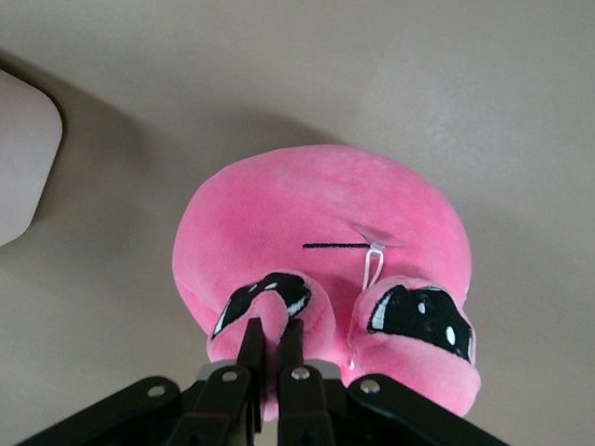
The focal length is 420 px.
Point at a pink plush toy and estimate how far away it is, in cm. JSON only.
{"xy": [329, 236], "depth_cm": 21.0}
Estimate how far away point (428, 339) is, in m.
0.164
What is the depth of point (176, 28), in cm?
44.5
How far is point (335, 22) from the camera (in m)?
0.428
